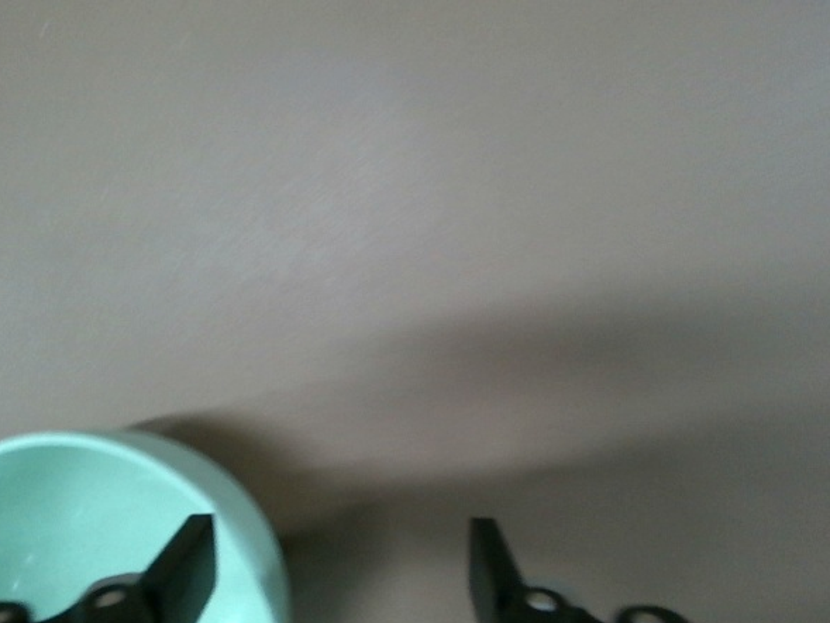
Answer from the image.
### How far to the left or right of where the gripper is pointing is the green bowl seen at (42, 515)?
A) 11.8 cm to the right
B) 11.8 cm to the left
B

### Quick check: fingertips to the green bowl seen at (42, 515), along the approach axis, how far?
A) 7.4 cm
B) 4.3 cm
B

